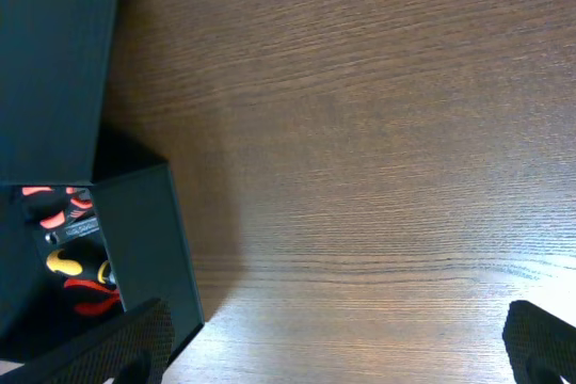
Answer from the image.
[request] How far to go forward till I'm level with the screwdriver at pixel column 79, row 266? I need it in cm. Leave out the unit.
[reply] 21
[request] Say whether the arm needs to shift left or right to align with the screwdriver at pixel column 79, row 266.
[reply] left
